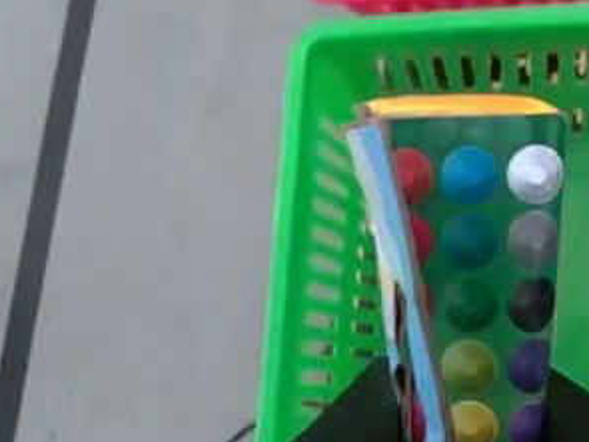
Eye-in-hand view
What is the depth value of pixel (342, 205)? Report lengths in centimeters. 16.7 centimeters
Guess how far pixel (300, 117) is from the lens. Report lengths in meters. 0.159 meters
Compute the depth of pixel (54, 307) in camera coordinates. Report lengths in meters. 1.459 meters
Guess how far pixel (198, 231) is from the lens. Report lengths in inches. 53.7 inches
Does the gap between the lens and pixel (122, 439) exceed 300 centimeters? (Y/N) N
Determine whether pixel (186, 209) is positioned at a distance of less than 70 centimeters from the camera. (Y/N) N
